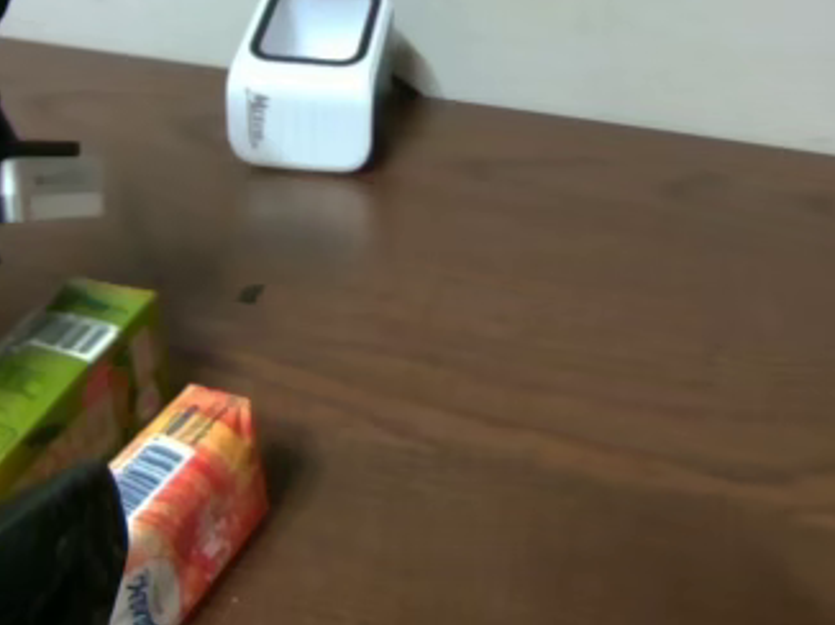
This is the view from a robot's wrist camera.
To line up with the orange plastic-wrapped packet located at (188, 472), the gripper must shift left.
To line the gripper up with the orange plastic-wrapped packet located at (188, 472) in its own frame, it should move 101 millimeters left and 94 millimeters down.
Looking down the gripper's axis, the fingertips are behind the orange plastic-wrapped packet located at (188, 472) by 118 millimeters.
